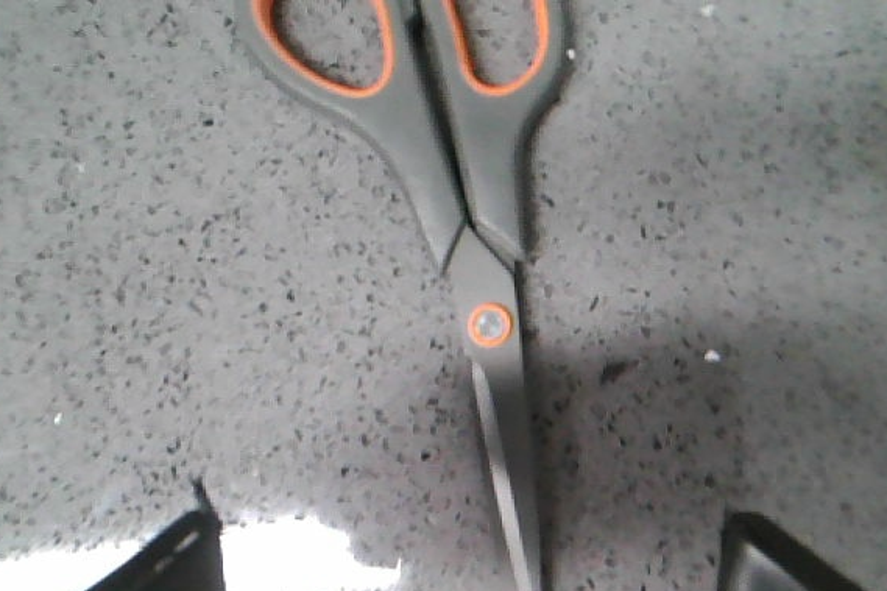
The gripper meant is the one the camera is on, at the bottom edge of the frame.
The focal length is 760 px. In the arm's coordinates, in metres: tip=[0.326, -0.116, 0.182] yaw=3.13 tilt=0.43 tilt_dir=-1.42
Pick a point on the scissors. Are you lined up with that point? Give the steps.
Scissors: at (451, 139)
Where the gripper would land: (505, 507)
Error right in the image: about -0.010 m
Error up in the image: about 0.091 m
Image right, in the arm's axes = (cos(yaw), sin(yaw)) = (cos(3.13), sin(3.13)) = (-1.000, 0.012)
Image up, in the arm's axes = (-sin(yaw), cos(yaw)) = (-0.012, -1.000)
Move = error right * image right + error up * image up = -0.010 * (-1.000, 0.012) + 0.091 * (-0.012, -1.000) = (0.009, -0.091) m
Goal = tip + move = (0.326, -0.116) + (0.009, -0.091) = (0.335, -0.207) m
Distance to move = sqrt(0.009^2 + (-0.091)^2) = 0.091 m
Lined up (within 0.02 m)? 0.091 >= 0.02, so no
